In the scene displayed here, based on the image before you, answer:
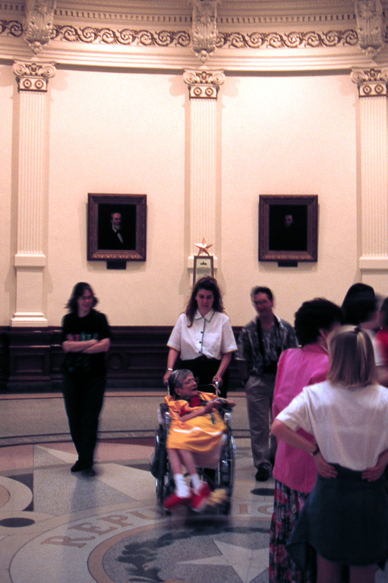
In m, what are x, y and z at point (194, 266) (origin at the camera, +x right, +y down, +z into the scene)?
(0.01, -0.43, 11.26)

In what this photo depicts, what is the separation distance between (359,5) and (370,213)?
3.47 metres

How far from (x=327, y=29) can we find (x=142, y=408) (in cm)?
720

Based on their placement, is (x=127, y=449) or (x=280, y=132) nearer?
(x=127, y=449)

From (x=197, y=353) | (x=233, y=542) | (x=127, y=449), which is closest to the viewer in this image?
(x=233, y=542)

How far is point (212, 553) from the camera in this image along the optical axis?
403cm

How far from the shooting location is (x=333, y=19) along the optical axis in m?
11.5

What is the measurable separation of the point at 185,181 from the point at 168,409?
7.13 m

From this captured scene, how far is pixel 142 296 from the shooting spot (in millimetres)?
11477

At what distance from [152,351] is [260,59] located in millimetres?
5389

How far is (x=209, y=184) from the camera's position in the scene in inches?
452

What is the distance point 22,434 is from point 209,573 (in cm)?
440

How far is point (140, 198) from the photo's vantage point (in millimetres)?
11398

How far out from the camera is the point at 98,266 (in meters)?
11.4

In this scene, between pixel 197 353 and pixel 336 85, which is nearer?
pixel 197 353

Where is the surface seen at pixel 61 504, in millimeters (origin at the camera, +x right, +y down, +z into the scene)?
(-1001, 1614, 5055)

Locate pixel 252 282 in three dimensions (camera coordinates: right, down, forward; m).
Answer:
(1.01, -0.15, 11.52)

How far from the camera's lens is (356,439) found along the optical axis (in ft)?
8.60

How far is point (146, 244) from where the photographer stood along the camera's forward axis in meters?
11.4

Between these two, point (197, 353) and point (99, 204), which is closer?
point (197, 353)

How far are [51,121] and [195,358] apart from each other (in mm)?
7097

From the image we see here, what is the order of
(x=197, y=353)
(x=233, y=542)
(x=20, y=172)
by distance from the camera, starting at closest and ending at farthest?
(x=233, y=542) < (x=197, y=353) < (x=20, y=172)

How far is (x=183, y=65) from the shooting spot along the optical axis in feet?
37.9
